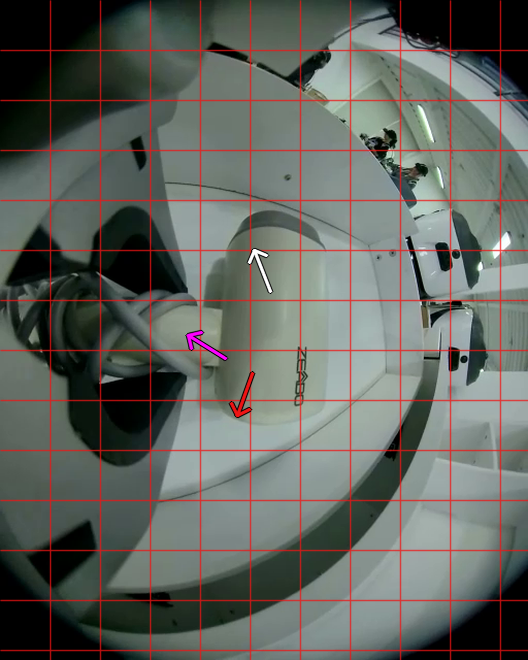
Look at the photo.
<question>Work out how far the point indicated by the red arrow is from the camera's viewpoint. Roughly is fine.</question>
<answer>~81 millimeters</answer>
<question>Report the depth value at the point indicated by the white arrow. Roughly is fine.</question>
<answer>~85 millimeters</answer>
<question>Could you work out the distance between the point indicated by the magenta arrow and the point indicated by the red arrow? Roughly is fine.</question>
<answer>~53 millimeters</answer>
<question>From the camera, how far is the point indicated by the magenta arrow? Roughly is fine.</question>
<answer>~83 millimeters</answer>
